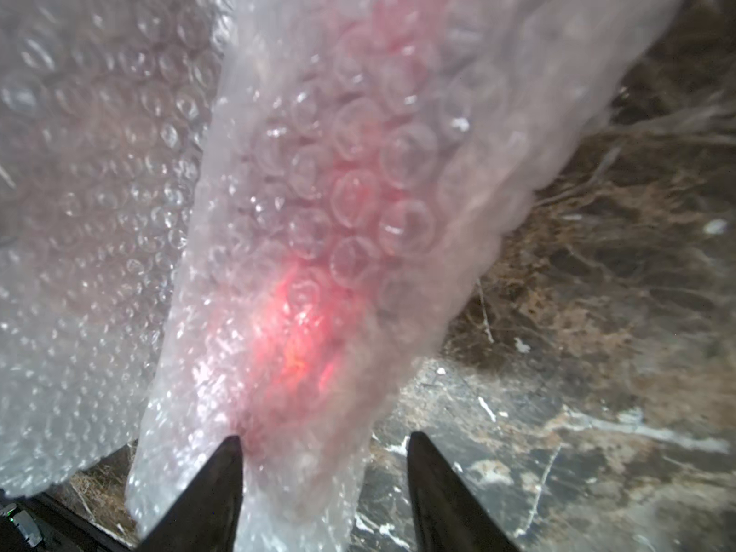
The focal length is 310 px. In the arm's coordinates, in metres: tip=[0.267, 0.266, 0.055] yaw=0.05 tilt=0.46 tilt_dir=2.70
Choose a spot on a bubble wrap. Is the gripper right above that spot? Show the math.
Bubble wrap: pixel (48, 100)
Going straight down, the gripper lands at: (368, 372)
Offset right in the picture ~ -0.068 m
Offset up in the picture ~ 0.093 m
Picture right, in the arm's axes = (cos(yaw), sin(yaw)) = (cos(0.05), sin(0.05)) = (0.999, 0.050)
Picture up, in the arm's axes = (-sin(yaw), cos(yaw)) = (-0.050, 0.999)
Move = offset right * picture right + offset up * picture up = -0.068 * (0.999, 0.050) + 0.093 * (-0.050, 0.999) = (-0.073, 0.090) m
Target = tip + move = (0.267, 0.266) + (-0.073, 0.090) = (0.194, 0.356) m
Length of the move = sqrt((-0.073)**2 + 0.090**2) = 0.116 m
Lined up (within 0.02 m)? 0.116 >= 0.02, so no
